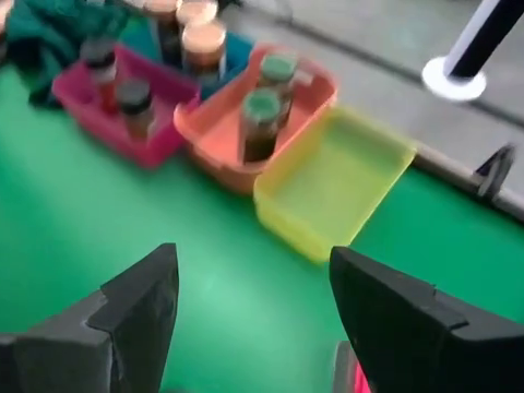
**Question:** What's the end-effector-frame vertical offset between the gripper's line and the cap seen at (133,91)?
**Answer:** Up by 26 mm

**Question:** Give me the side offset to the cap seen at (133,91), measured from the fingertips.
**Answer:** Left by 121 mm

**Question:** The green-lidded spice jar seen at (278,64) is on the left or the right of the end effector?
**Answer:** Right

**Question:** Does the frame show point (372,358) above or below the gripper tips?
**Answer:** Below

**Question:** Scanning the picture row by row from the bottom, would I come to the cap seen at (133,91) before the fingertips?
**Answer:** No

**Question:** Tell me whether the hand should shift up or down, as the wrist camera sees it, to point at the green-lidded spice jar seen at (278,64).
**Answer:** Up

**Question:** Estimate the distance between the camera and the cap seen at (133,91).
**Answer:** 433 mm

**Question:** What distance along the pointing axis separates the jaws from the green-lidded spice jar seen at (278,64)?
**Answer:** 385 mm

